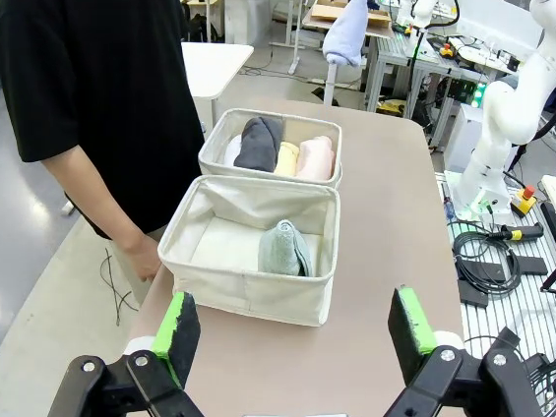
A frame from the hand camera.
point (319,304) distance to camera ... 22 inches
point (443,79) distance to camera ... 93 inches
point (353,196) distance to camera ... 33 inches
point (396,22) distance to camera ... 99 inches
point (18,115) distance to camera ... 17 inches
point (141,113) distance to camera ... 24 inches
